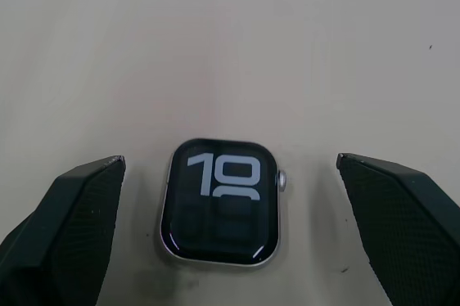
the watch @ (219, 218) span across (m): 0.036
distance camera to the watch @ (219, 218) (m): 0.098
